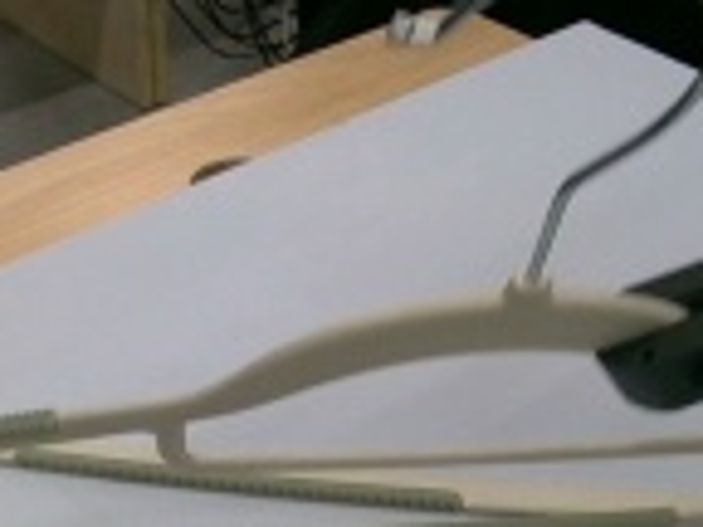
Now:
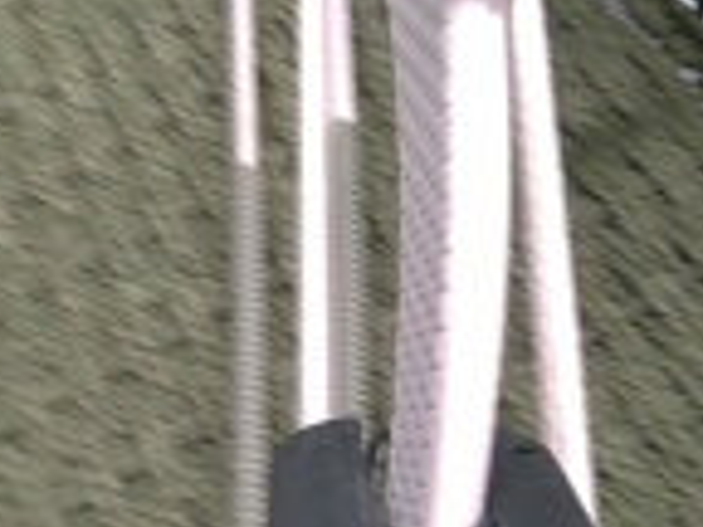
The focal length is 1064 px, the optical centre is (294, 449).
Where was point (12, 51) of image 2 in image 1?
out of view
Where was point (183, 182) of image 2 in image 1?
out of view
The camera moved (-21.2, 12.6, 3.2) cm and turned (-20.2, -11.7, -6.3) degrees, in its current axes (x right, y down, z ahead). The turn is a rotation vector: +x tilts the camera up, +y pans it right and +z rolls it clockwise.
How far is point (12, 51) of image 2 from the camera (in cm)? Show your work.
Match in image 1: out of view, so can't triangulate
Depth ≈ 25.9 cm
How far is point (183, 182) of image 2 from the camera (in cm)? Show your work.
Match in image 1: out of view, so can't triangulate
Depth ≈ 24.0 cm
